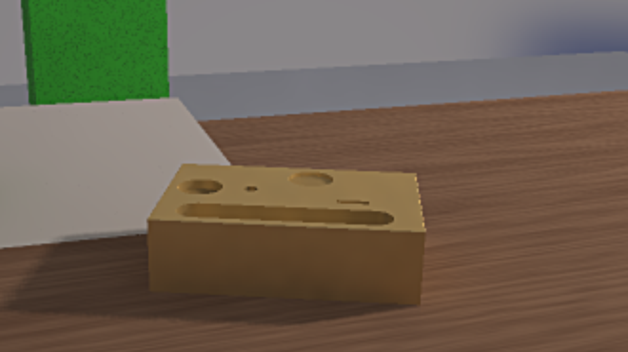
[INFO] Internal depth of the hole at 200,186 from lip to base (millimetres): 7
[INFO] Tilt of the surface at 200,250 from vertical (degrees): 0
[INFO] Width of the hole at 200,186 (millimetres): 30
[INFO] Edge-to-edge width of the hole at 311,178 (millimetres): 31
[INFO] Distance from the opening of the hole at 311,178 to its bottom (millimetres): 3
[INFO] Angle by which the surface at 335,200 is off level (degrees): 1
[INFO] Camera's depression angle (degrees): 19
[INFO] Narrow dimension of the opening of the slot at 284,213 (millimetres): 25
